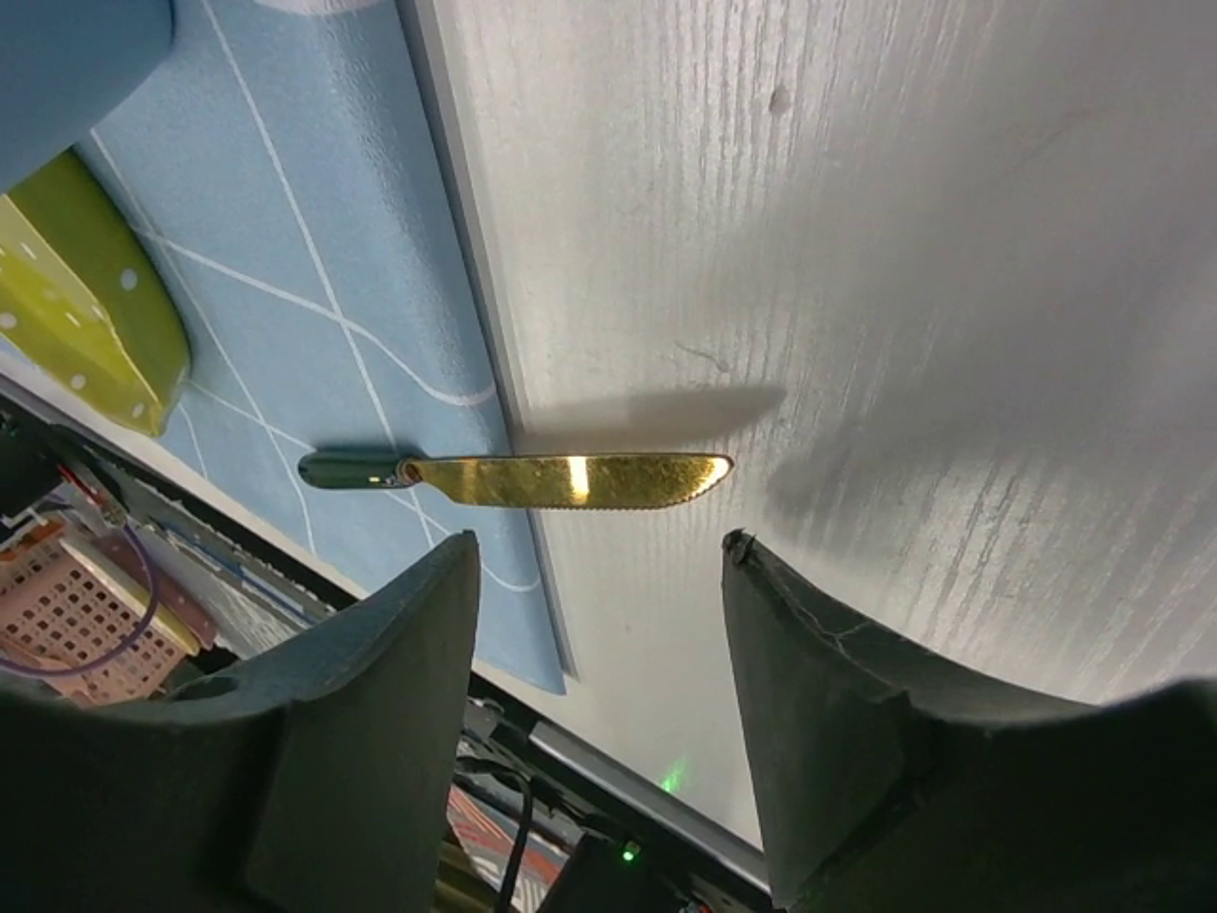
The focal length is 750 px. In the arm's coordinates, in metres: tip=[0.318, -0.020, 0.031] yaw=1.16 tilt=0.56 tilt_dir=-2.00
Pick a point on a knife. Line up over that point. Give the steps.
Knife: at (598, 480)
Spot straight below the gripper: (632, 498)
Error right in the picture ≈ -0.009 m
Error up in the picture ≈ 0.000 m
Picture right, in the arm's axes = (cos(yaw), sin(yaw)) = (cos(1.16), sin(1.16)) = (0.399, 0.917)
Picture up, in the arm's axes = (-sin(yaw), cos(yaw)) = (-0.917, 0.399)
Move = error right × picture right + error up × picture up = -0.009 × (0.399, 0.917) + 0.000 × (-0.917, 0.399) = (-0.004, -0.008) m
Target = tip + move = (0.318, -0.020) + (-0.004, -0.008) = (0.314, -0.028) m
Length of the move = √((-0.004)² + (-0.008)²) = 0.009 m
Already lined up (within 0.02 m)? 0.009 < 0.02, so yes
